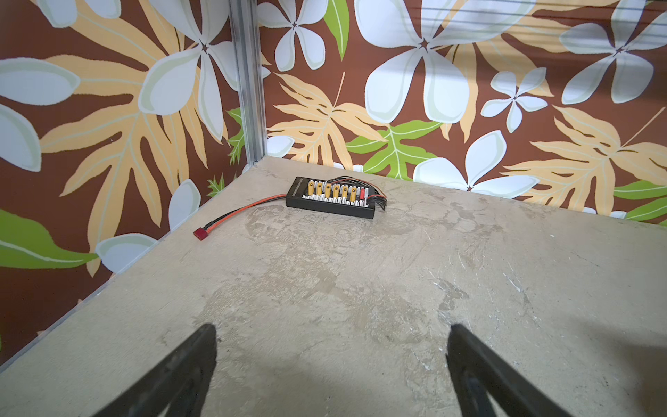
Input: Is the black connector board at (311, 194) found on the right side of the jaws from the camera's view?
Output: No
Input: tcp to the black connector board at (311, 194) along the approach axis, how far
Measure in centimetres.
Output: 28.3
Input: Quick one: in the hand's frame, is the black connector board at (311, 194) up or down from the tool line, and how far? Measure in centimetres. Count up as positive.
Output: -6.6
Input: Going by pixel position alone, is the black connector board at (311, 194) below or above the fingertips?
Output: Above
